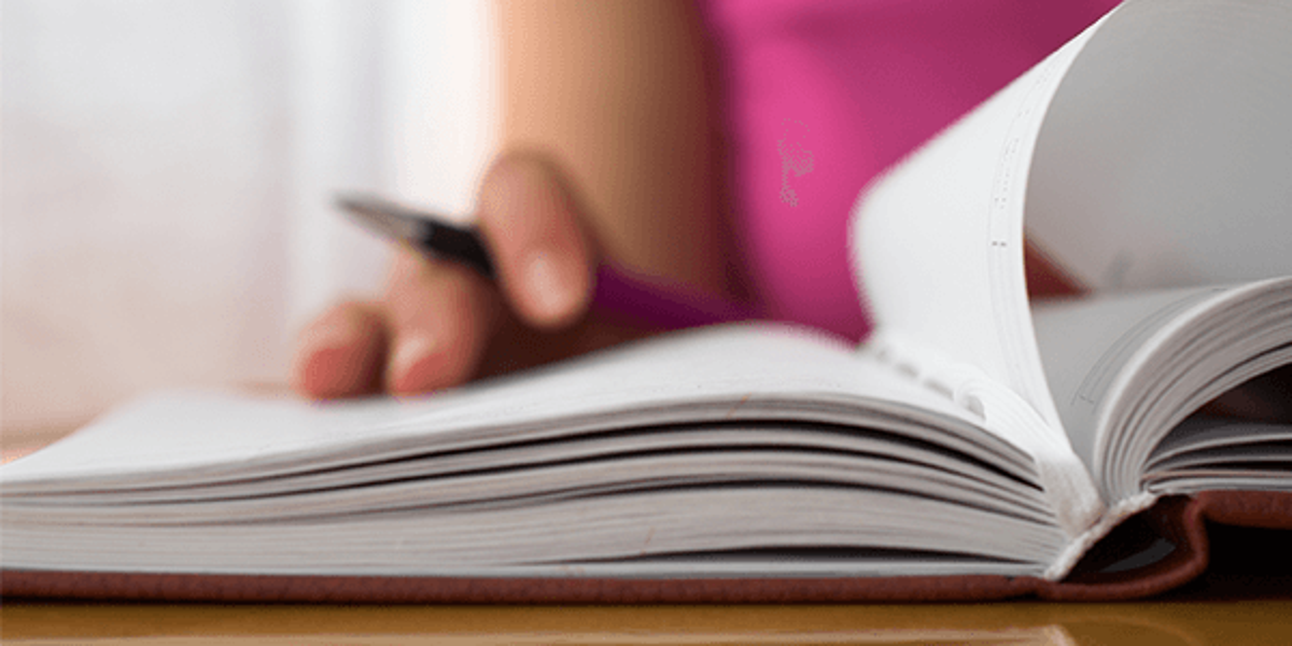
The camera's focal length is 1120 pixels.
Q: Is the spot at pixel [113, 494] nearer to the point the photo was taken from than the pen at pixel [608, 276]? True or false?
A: True
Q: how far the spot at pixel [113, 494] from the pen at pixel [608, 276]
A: 15.0 cm
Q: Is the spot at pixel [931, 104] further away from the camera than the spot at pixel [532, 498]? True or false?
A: True
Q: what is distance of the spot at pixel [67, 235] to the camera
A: 40.9 cm
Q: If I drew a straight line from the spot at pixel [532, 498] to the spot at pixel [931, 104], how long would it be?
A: 25.5 cm
